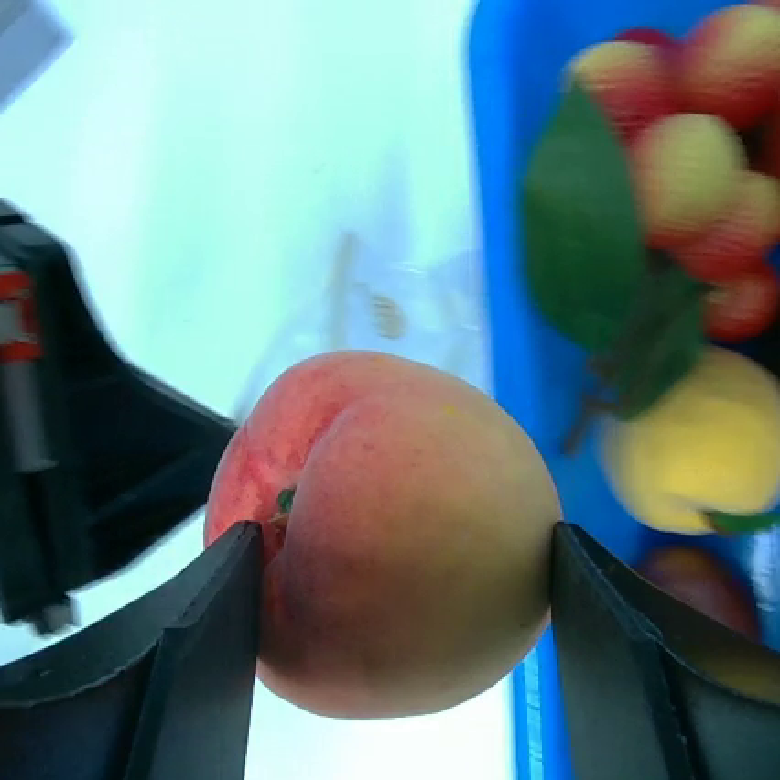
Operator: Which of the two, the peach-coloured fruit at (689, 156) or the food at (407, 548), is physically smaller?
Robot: The peach-coloured fruit.
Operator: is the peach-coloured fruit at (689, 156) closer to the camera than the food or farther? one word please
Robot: Farther.
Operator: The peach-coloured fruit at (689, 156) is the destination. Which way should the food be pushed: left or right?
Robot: Right.
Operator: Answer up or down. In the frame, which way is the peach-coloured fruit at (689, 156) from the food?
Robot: Up.
